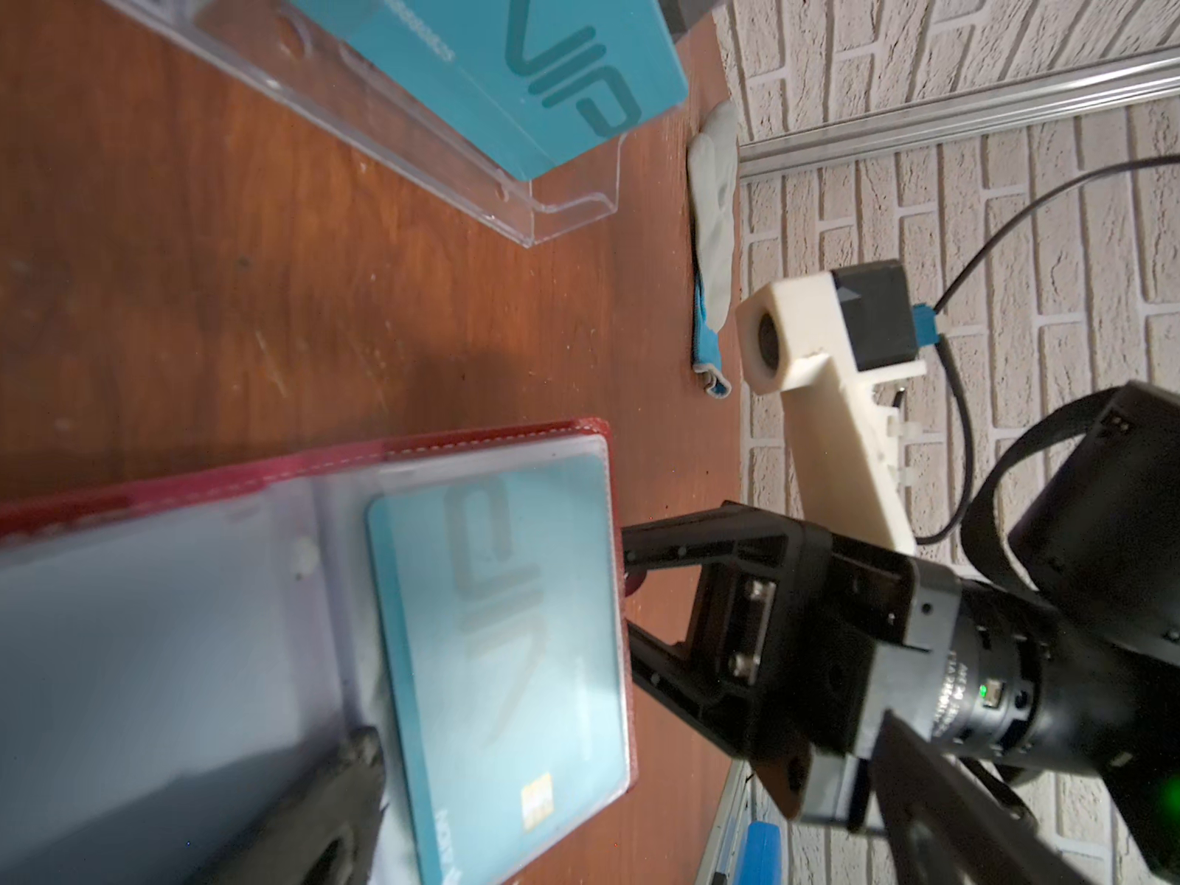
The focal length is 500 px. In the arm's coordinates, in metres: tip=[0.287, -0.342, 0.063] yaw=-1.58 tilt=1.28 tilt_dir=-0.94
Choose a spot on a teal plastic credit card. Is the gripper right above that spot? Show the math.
Teal plastic credit card: at (495, 673)
Going straight down, the gripper lands at: (528, 733)
Error right in the picture ~ -0.005 m
Error up in the picture ~ 0.012 m
Picture right, in the arm's axes = (cos(yaw), sin(yaw)) = (cos(-1.58), sin(-1.58)) = (-0.009, -1.000)
Picture up, in the arm's axes = (-sin(yaw), cos(yaw)) = (1.000, -0.009)
Move = error right * picture right + error up * picture up = -0.005 * (-0.009, -1.000) + 0.012 * (1.000, -0.009) = (0.012, 0.005) m
Target = tip + move = (0.287, -0.342) + (0.012, 0.005) = (0.299, -0.337) m
Distance to move = sqrt(0.012**2 + 0.005**2) = 0.013 m
Lined up (within 0.02 m)? 0.013 < 0.02, so yes
